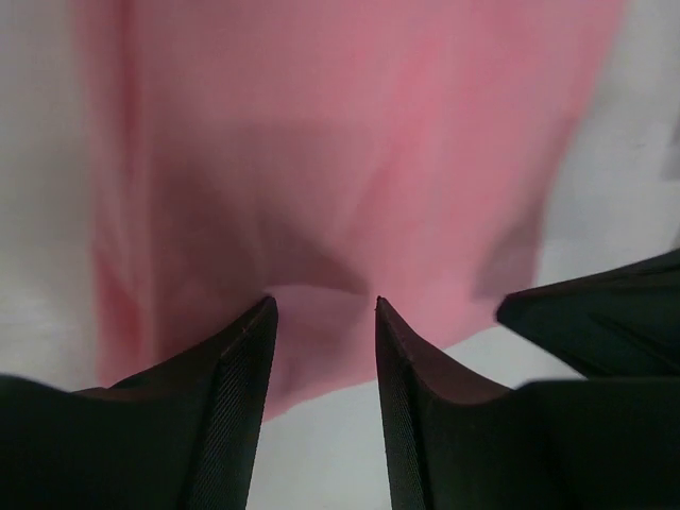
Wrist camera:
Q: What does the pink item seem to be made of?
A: Soft fabric
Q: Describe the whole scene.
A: A piece of pink cloth with soft folds lies on a pale, whitish surface, and the view is quite blurry. Two black gripper fingers reach in from the bottom of the picture, with the cloth between and beyond them. Another dark object with a rounded tip comes in from the right edge.
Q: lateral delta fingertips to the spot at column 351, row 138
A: 10 mm to the right
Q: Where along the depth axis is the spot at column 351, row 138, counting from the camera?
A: approximately 146 mm
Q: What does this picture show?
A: It shows a blurry close view of pink fabric on a light surface, with black gripper fingers in front and another dark object at the right.
